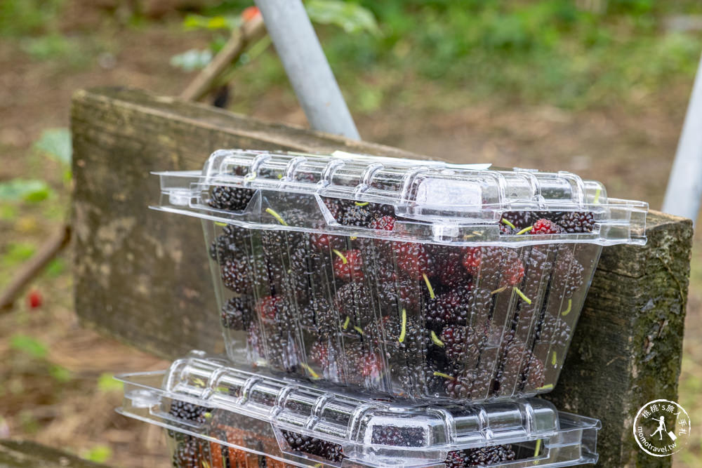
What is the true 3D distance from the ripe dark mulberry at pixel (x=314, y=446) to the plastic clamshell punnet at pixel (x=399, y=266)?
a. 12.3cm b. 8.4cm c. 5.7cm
b

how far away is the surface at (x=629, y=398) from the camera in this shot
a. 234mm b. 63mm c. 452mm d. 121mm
c

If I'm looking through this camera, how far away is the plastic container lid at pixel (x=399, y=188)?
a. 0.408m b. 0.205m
a

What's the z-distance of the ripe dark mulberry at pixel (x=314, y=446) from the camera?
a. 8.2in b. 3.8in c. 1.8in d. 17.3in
d

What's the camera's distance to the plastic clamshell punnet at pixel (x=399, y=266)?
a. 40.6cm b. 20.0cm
a

